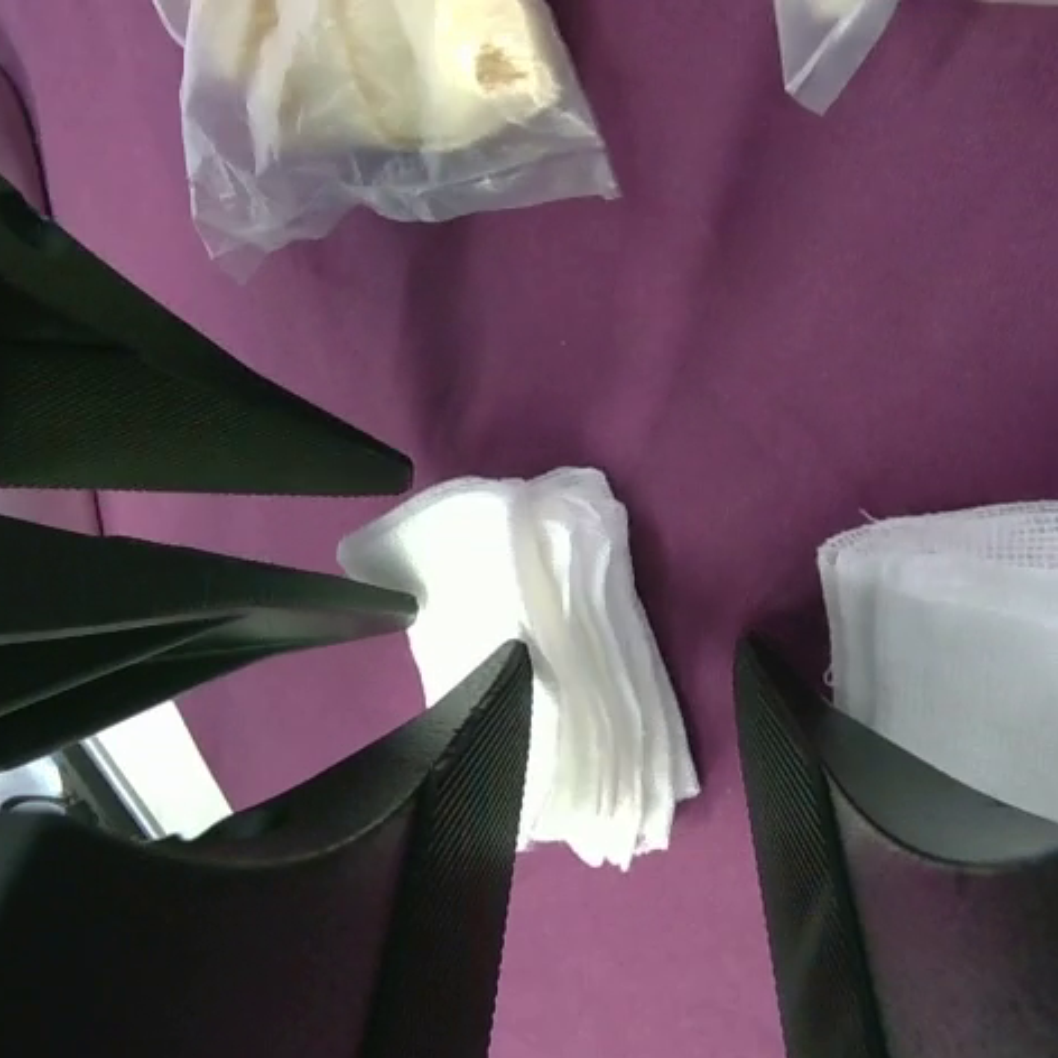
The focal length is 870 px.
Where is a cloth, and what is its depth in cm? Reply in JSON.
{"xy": [503, 561], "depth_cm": 14.9}
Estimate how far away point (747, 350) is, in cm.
12.8
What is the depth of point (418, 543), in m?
0.161
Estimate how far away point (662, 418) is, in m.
0.142
